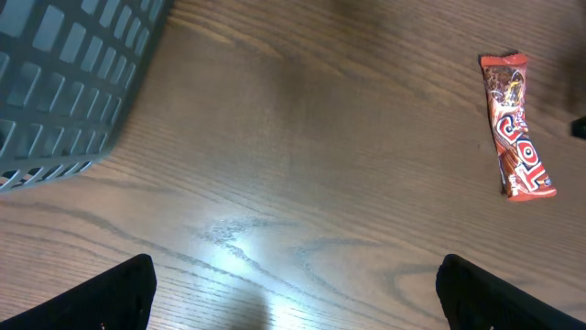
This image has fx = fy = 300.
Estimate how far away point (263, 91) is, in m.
0.35
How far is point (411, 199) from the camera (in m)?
0.36
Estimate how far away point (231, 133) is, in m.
0.35
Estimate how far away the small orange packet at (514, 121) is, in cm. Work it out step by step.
Real span ~ 17.7 cm
Edges: (500, 56), (532, 198)
Span in pixels = sqrt((532 - 500)**2 + (198 - 56)**2) = 146 px
Depth = focal length * real span / span in pixels = 300 * 17.7 / 146 = 36.4 cm
